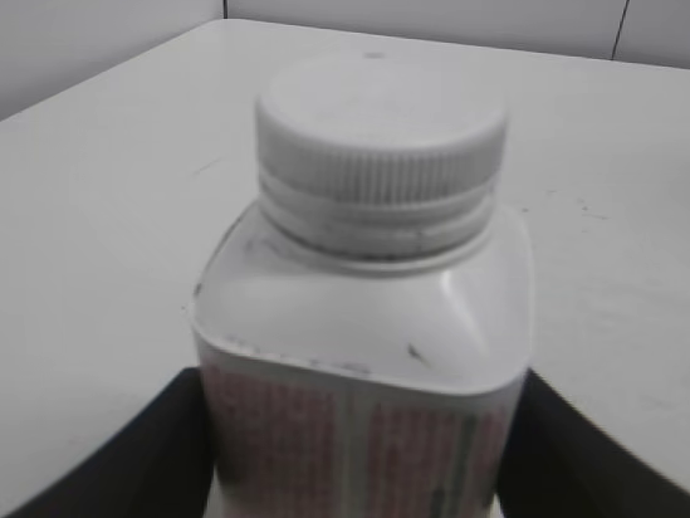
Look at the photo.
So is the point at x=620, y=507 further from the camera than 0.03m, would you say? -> Yes
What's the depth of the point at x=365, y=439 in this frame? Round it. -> Approximately 0.09m.
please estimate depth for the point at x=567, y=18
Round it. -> Roughly 0.56m from the viewpoint.
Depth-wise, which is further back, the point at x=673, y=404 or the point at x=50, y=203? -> That would be the point at x=50, y=203.
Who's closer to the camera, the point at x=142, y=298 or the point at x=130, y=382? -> The point at x=130, y=382 is in front.
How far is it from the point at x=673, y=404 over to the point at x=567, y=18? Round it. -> 0.45m or so.
